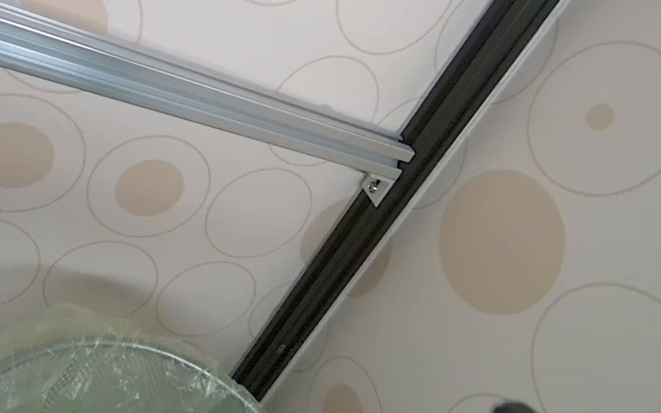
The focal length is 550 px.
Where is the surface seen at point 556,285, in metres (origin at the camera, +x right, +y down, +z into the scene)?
(0.151, 0.047, 0.433)

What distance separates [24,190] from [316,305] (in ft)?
1.016

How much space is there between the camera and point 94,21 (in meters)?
0.332

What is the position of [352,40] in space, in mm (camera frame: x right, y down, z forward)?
(16, -124, 433)

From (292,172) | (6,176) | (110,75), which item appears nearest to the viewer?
(110,75)

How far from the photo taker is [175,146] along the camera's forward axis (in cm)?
42.8

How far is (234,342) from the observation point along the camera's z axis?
2.045 ft

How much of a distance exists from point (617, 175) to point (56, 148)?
0.394 m

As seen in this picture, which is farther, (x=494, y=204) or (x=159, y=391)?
(x=494, y=204)

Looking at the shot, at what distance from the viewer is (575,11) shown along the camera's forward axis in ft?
1.476

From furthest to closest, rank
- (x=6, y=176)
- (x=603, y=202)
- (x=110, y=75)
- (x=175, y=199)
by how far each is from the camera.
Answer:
1. (x=175, y=199)
2. (x=603, y=202)
3. (x=6, y=176)
4. (x=110, y=75)

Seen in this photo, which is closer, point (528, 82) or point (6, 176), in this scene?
point (6, 176)

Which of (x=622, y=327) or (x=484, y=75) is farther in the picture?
(x=484, y=75)

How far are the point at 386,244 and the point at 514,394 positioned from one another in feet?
0.526

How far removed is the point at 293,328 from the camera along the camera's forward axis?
597mm

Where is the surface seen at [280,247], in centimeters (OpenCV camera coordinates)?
(-5.3, 3.7, 55.7)

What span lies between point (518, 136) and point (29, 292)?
432 mm

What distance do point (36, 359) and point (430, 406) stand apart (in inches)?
12.35

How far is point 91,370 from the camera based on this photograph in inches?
13.73

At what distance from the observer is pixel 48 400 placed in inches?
13.04

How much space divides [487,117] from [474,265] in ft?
0.382

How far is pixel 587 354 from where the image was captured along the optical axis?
0.413 meters

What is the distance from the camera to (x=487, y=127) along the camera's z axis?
0.493m
